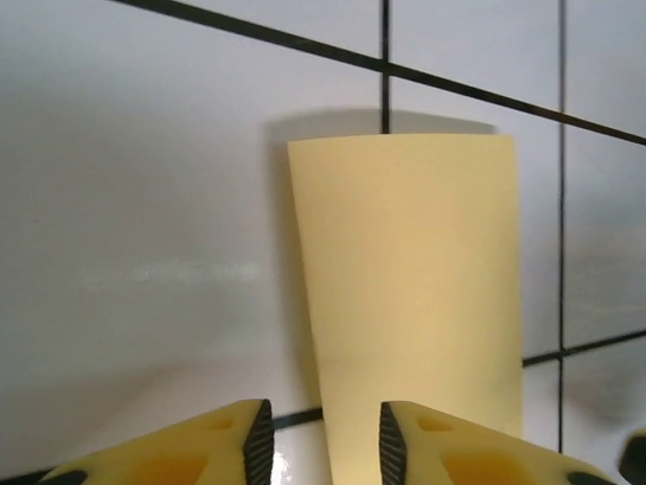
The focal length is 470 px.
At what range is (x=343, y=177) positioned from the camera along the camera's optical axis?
0.131 metres

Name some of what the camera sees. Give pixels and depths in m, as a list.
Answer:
- paper (411, 272): 0.144 m

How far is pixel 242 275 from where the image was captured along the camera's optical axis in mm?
115

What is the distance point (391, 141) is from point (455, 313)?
0.198 ft

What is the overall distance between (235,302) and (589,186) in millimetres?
176

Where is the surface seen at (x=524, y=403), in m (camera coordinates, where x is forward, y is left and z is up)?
(0.182, -0.079, -0.063)

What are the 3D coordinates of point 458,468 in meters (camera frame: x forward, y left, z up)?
(0.070, -0.020, -0.034)

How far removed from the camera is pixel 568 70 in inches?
7.93

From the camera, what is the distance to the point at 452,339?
6.06 inches

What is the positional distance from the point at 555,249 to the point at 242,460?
170 millimetres

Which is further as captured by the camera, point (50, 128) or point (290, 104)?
point (290, 104)

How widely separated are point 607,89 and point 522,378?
0.471 ft

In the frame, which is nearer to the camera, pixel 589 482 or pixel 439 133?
pixel 589 482

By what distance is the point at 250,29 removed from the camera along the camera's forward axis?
0.117m

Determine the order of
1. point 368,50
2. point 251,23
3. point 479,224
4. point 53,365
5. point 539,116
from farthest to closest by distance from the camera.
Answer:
point 539,116, point 479,224, point 368,50, point 251,23, point 53,365

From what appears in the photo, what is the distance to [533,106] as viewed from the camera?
186 millimetres

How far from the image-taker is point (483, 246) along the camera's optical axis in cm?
16.3

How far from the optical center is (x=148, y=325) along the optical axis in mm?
103
